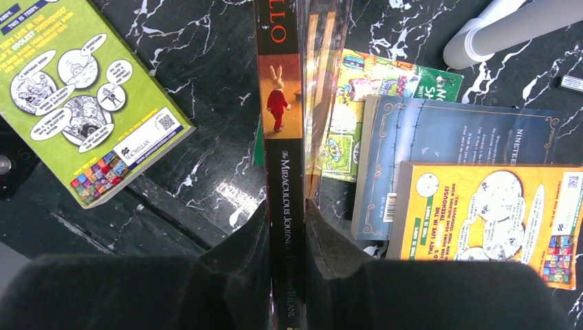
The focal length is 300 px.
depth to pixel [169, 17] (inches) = 12.1
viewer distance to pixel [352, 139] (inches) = 12.1
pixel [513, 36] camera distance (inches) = 9.3
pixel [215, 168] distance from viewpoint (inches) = 12.8
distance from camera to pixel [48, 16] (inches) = 10.9
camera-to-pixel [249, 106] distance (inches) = 12.6
